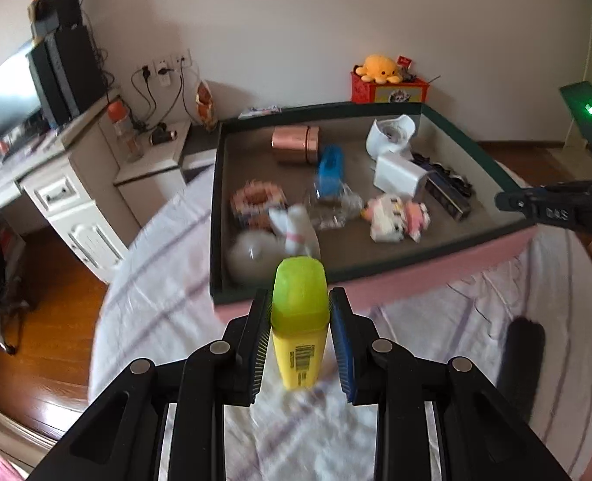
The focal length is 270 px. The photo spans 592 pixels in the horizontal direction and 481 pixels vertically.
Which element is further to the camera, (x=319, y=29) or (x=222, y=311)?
(x=319, y=29)

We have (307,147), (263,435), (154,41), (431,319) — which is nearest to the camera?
(263,435)

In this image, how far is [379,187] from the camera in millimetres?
270

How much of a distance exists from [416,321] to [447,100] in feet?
5.36

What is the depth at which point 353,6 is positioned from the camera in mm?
835

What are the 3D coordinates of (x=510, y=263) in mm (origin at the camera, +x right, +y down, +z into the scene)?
(210, 26, 200)

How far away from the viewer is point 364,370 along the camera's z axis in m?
0.07

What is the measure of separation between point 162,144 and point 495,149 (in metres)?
2.23

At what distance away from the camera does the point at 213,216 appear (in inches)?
7.53

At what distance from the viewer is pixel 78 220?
75.6cm

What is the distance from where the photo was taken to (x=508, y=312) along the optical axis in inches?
6.70

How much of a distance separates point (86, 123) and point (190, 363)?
1.03m

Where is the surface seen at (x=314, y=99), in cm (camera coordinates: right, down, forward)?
(8.8, -68.8, 117.5)

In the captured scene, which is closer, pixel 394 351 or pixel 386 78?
pixel 394 351

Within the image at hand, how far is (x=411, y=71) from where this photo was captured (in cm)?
111.4

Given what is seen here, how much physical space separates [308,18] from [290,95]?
0.40 metres

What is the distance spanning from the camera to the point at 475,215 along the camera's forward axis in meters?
0.24

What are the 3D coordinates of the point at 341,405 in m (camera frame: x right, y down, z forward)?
(0.029, 0.108, 0.149)

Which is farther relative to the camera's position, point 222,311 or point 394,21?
point 394,21

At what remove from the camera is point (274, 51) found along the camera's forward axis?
0.96 m

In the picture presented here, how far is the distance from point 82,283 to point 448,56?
7.724 feet

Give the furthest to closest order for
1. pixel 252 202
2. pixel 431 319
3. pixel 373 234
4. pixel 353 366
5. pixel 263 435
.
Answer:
pixel 252 202, pixel 373 234, pixel 431 319, pixel 263 435, pixel 353 366

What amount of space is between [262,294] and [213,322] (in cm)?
10.8
